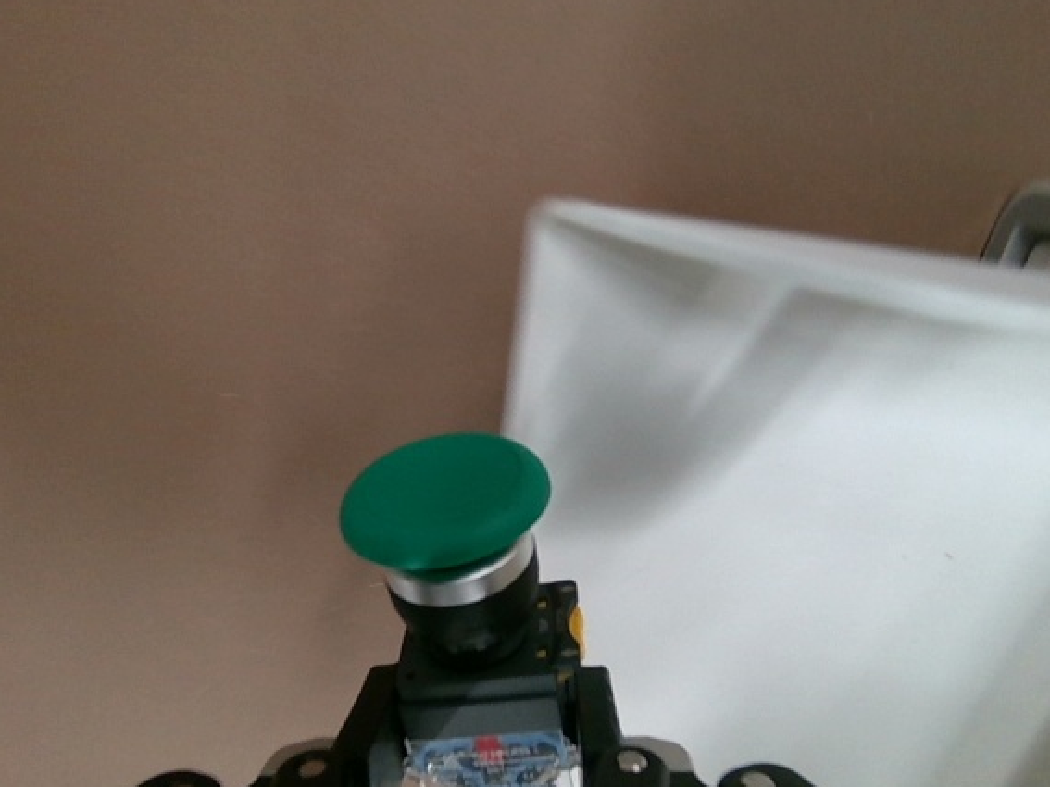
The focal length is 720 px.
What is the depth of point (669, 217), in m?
0.248
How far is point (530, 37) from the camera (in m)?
0.224
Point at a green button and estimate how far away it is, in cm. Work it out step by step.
Position in the image: (443, 502)
Endpoints: (341, 526), (546, 478)
Span in the image = sqrt((546 - 341)^2 + (526 - 478)^2) = 211 px
Actual span ≈ 4.0 cm
Depth = focal length * actual span / span in the image = 720 * 4.0 / 211 = 13.6 cm
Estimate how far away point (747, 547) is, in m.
0.229
